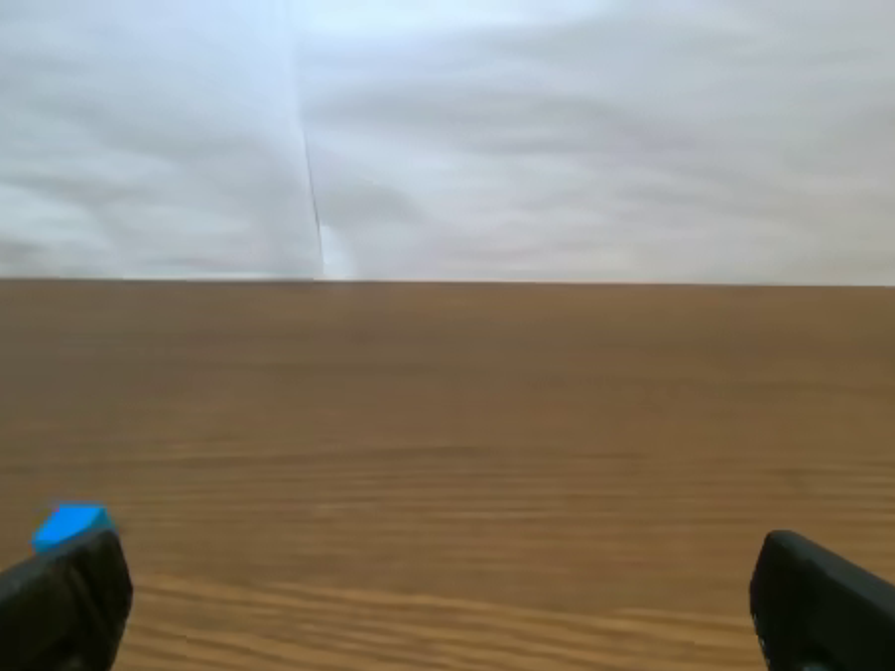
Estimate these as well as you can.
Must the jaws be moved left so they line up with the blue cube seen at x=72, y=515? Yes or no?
Yes.
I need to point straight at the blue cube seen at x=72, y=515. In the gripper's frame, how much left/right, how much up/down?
Left: 0.202 m, then down: 0.164 m.
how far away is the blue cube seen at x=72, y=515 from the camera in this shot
0.350 m.
